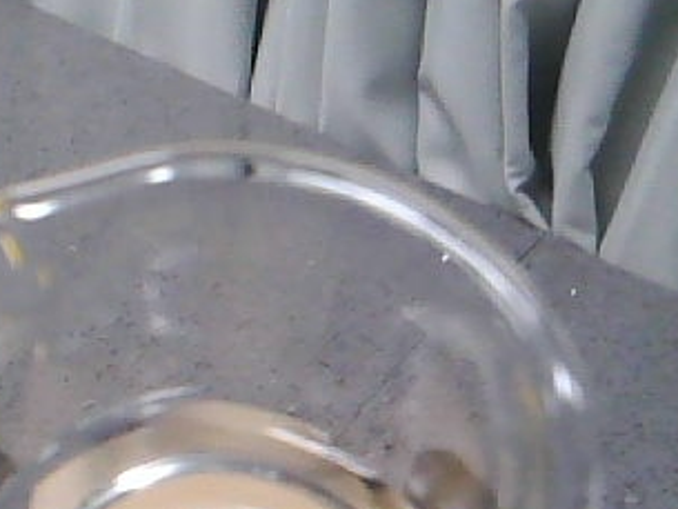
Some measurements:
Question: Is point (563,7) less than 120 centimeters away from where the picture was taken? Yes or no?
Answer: Yes

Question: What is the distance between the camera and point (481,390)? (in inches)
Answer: 5.6 inches

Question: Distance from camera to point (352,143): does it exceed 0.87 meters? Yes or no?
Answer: No

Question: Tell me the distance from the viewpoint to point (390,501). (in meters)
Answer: 0.107 meters

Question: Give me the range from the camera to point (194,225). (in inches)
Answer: 4.8 inches

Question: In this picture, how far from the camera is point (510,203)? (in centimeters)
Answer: 60.6 centimeters

